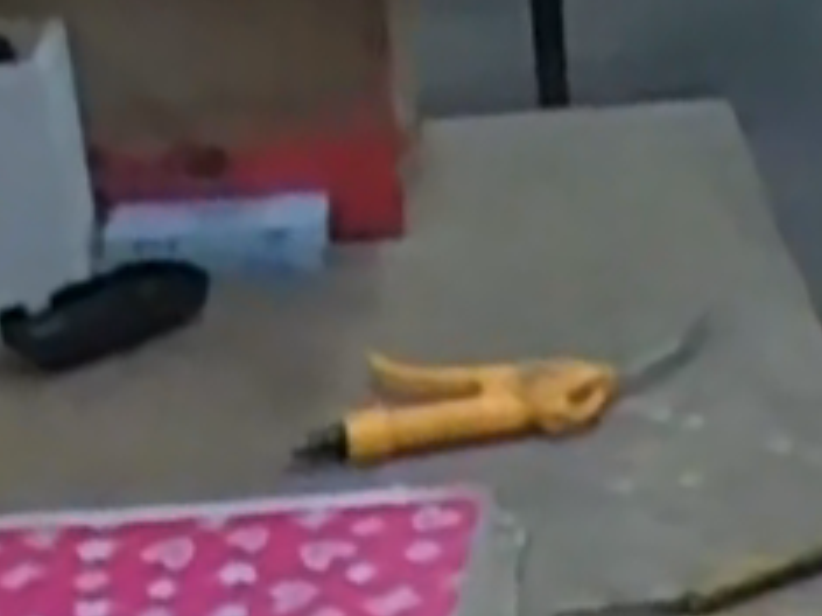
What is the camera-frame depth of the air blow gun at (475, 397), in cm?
102.6
